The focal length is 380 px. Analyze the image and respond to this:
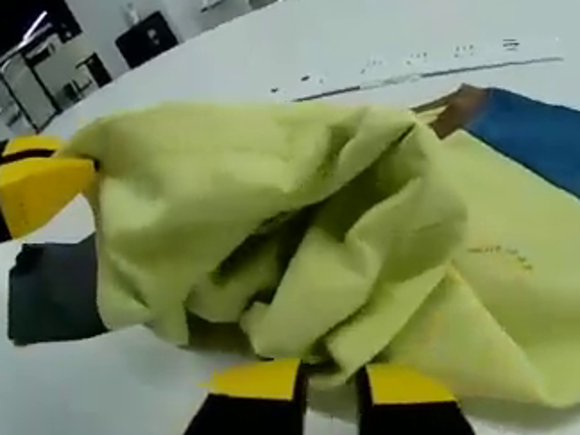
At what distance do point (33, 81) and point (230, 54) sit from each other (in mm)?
6350

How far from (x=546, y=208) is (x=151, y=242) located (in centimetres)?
16.6

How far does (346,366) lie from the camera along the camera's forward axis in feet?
0.38

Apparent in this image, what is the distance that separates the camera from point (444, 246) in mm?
112

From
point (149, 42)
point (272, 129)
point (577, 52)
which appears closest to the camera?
point (272, 129)

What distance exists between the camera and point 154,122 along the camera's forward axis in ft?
0.46

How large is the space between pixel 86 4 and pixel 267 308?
10.853 ft

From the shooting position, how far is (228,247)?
0.14 metres

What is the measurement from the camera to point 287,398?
89 mm

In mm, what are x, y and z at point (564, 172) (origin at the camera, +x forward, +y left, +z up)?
(145, -131, 19)

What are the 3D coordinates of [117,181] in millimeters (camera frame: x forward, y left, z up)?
(147, 73, 14)

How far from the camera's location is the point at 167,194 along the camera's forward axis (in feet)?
0.44

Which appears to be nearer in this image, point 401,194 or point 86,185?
point 401,194

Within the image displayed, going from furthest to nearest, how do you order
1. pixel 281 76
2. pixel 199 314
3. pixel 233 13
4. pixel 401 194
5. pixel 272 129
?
pixel 233 13 > pixel 281 76 > pixel 199 314 > pixel 272 129 > pixel 401 194

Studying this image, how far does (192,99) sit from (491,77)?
404 millimetres

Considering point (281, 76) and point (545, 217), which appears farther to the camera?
point (281, 76)

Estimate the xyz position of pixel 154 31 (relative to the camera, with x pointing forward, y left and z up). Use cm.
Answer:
(225.3, 96.1, 125.4)

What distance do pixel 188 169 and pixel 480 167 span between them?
0.463ft

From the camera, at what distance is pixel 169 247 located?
141 mm

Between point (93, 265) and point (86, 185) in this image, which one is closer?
point (86, 185)

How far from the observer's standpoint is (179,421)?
0.488 ft

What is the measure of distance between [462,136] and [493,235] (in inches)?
3.04

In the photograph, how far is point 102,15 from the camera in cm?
242.7
